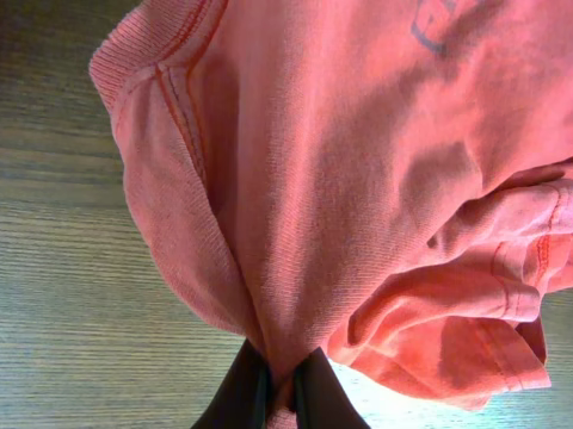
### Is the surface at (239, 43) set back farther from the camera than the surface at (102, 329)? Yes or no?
No.

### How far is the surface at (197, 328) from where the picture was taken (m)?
0.18 m.

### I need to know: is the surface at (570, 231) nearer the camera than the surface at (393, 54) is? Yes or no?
No.

